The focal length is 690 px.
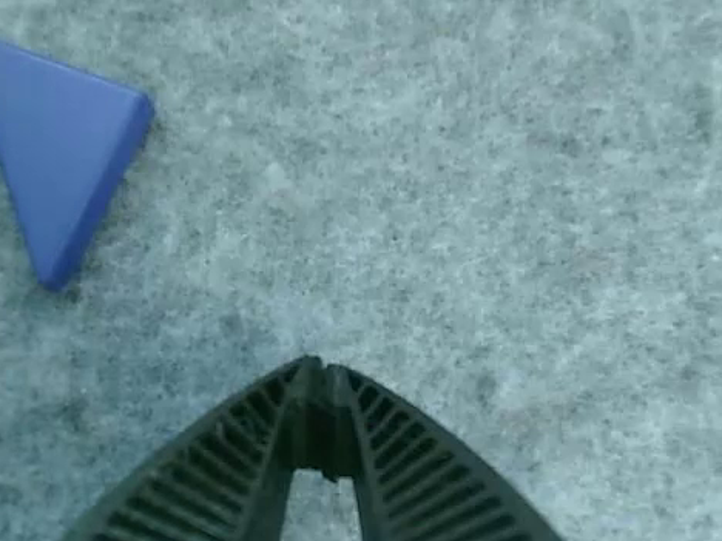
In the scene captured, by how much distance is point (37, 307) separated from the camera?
0.494ft

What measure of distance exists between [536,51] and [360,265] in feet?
0.211

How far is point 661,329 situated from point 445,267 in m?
0.046

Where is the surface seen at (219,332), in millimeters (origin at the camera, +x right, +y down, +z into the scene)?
(-30, 13, 147)

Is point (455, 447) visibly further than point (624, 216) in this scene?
No

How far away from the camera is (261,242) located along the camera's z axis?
0.495 feet

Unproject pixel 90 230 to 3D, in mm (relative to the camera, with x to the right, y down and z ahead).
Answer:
(-57, -9, 148)

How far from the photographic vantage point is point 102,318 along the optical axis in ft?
0.490

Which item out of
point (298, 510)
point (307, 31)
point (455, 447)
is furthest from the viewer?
point (307, 31)

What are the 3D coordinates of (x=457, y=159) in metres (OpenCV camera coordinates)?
(0.021, -0.025, 0.153)

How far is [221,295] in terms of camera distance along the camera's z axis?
149 millimetres

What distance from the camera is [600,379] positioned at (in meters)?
0.143

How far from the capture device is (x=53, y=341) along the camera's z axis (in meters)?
0.149

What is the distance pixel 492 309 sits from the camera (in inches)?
5.76

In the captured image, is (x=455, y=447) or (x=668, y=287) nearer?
(x=455, y=447)

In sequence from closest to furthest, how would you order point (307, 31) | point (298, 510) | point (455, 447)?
point (455, 447)
point (298, 510)
point (307, 31)

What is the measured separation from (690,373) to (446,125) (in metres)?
0.073

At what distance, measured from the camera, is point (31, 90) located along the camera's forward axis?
0.151 meters

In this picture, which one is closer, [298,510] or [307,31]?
[298,510]

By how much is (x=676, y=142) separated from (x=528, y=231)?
39 mm

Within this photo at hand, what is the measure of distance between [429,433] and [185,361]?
0.063 metres

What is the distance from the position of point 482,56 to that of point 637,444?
0.090 meters

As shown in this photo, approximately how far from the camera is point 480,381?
0.143 metres
